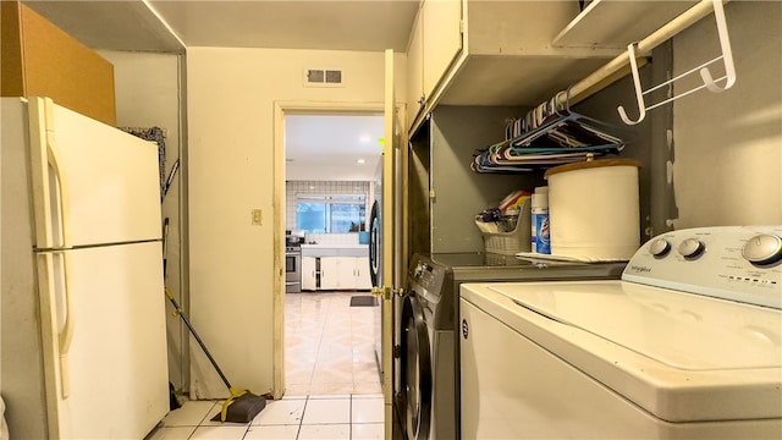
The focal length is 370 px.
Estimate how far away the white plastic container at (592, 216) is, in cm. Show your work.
Edge pixels: (592, 159), (592, 261)
Real span: about 30.7 cm
Apparent span = 261 - 159 = 102 px
Depth = focal length * real span / apparent span = 370 * 30.7 / 102 = 111.4 cm
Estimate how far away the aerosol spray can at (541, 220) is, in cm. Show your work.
Edge pixels: (541, 186), (540, 254)
Real span: about 24.4 cm
Apparent span = sqrt((541 - 540)^2 + (254 - 186)^2) = 68 px
Depth = focal length * real span / apparent span = 370 * 24.4 / 68 = 132.8 cm
